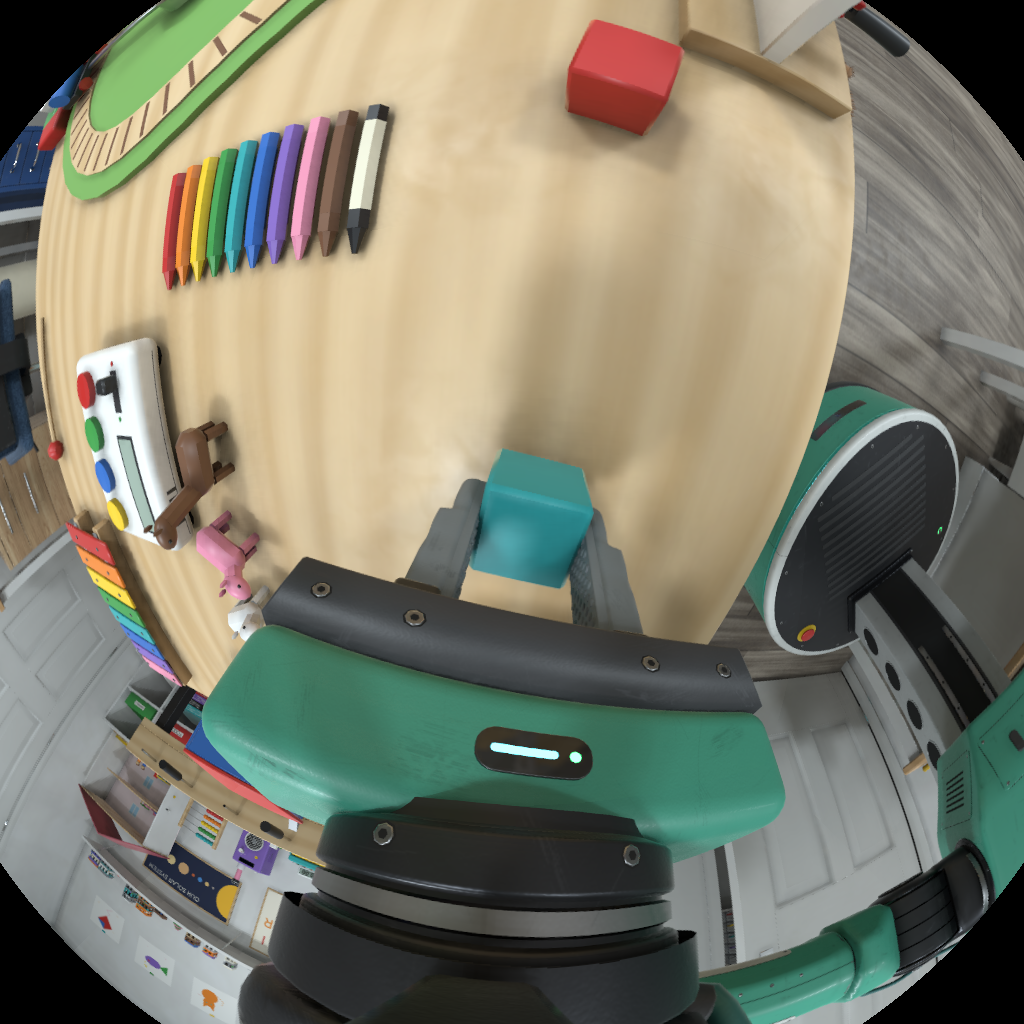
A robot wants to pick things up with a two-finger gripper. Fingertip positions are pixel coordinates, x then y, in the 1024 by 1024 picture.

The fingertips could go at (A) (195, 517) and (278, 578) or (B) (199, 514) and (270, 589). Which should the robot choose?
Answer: A

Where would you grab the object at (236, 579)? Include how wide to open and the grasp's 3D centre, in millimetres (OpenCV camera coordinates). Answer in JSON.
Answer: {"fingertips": [[192, 521], [279, 588]], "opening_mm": 90, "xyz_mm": [-204, 31, 220]}

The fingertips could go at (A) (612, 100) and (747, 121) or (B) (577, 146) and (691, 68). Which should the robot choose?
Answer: B

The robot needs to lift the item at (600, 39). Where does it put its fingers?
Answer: [[550, 72], [682, 115]]

